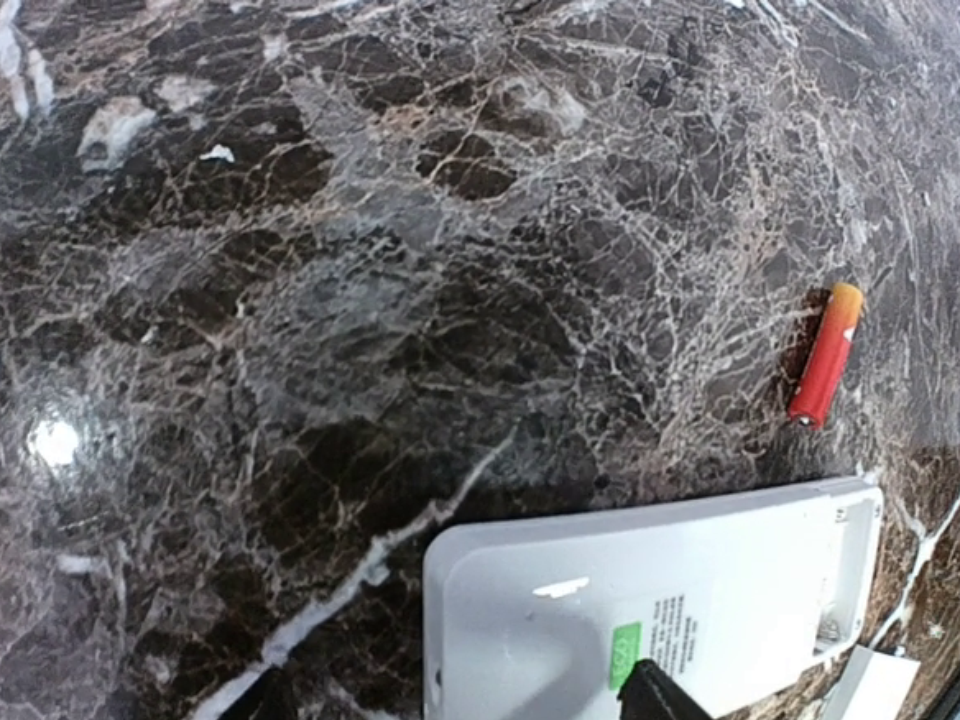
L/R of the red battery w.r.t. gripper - right
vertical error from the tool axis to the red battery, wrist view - up: 1.6 inches
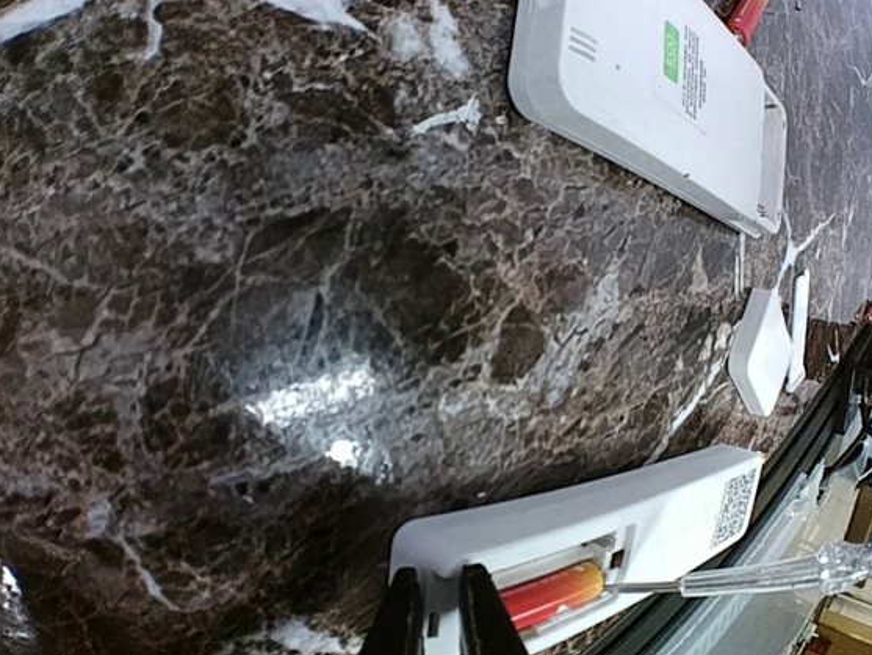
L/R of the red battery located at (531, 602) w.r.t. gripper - right
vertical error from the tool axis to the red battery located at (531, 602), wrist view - down: 0.6 inches
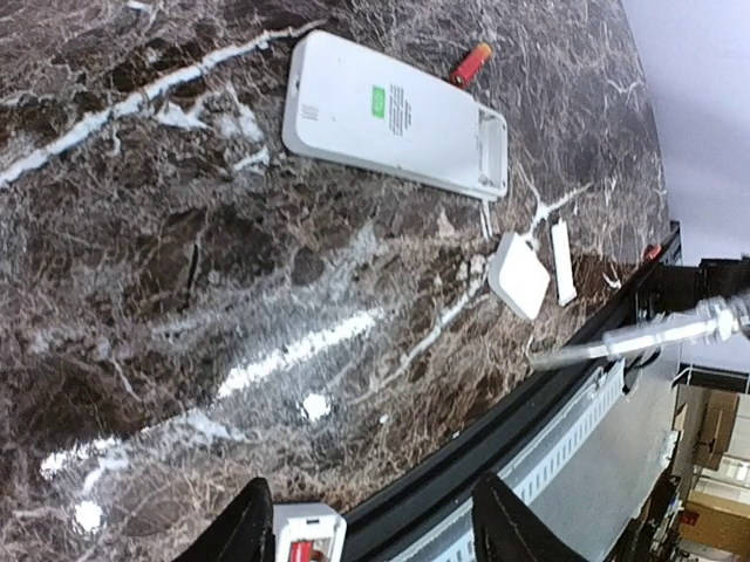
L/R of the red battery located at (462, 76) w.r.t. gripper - right
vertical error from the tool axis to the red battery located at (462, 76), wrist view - up: 4.4 inches
